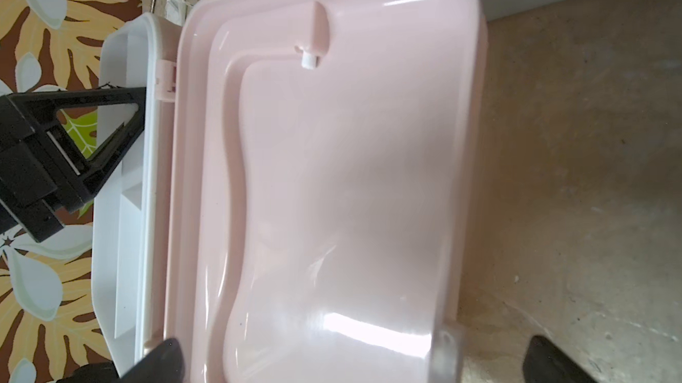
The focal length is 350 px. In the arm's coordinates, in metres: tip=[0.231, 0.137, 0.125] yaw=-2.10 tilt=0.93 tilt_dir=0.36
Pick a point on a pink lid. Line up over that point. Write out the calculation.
Pink lid: pixel (330, 75)
Spot straight below the gripper: (405, 333)
Offset right in the picture ~ -0.026 m
Offset up in the picture ~ 0.082 m
Picture right, in the arm's axes = (cos(yaw), sin(yaw)) = (cos(-2.10), sin(-2.10)) = (-0.505, -0.863)
Picture up, in the arm's axes = (-sin(yaw), cos(yaw)) = (0.863, -0.505)
Move = offset right * picture right + offset up * picture up = -0.026 * (-0.505, -0.863) + 0.082 * (0.863, -0.505) = (0.084, -0.019) m
Target = tip + move = (0.231, 0.137) + (0.084, -0.019) = (0.315, 0.118) m
Length of the move = sqrt(0.084**2 + (-0.019)**2) = 0.086 m
Already lined up (within 0.02 m)? 0.086 >= 0.02, so no
